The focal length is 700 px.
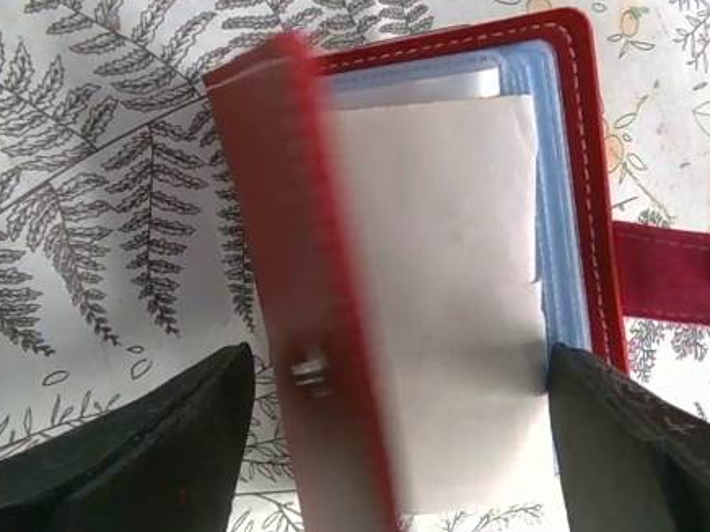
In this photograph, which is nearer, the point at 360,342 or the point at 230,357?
the point at 360,342

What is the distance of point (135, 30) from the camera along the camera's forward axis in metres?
0.15

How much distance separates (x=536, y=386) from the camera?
143mm

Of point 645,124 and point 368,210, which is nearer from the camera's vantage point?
point 368,210

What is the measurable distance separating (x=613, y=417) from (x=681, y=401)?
17.6 centimetres

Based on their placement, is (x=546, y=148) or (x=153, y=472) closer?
(x=153, y=472)

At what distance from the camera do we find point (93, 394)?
0.15 meters

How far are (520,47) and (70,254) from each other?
0.321ft

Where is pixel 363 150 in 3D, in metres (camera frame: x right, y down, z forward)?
(0.002, -0.021, 0.131)

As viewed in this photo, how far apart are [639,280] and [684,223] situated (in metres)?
0.13

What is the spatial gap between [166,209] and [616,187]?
0.14 m

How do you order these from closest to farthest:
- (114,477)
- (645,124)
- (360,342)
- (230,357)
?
(114,477), (360,342), (230,357), (645,124)

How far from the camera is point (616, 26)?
0.707ft

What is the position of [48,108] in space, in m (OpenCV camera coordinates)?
(-0.060, -0.031, 0.142)

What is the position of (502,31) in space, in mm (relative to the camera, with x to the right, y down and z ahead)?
(28, -45, 132)

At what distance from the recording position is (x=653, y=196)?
0.763ft

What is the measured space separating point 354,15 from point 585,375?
10.3 centimetres

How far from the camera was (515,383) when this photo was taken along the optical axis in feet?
0.47

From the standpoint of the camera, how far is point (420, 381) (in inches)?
5.54

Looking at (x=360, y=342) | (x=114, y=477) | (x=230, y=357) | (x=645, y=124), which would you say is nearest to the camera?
(x=114, y=477)

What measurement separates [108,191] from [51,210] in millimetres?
12

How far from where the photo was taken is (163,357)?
0.16m

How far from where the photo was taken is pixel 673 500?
0.08m
